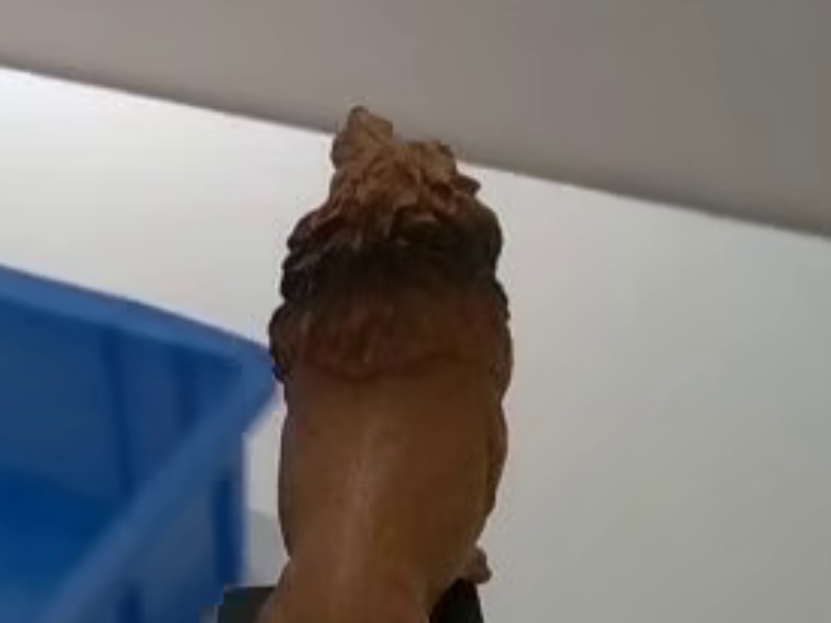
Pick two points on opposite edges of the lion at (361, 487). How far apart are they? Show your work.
True size ≈ 3.0 cm
Endpoints: (279, 484), (496, 492)
Size in pixels = √((496 - 279)² + (492 - 484)²) = 217 px
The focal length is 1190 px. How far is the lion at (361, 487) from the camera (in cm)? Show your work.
Distance = focal length × true size / size in pixels = 1190 × 3.0 / 217 = 16.5 cm
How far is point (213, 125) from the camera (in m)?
0.594
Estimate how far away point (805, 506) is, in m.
0.380
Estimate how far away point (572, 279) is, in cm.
48.6
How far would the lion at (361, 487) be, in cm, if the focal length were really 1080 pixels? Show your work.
Distance = focal length × true size / size in pixels = 1080 × 3.0 / 217 = 14.9 cm
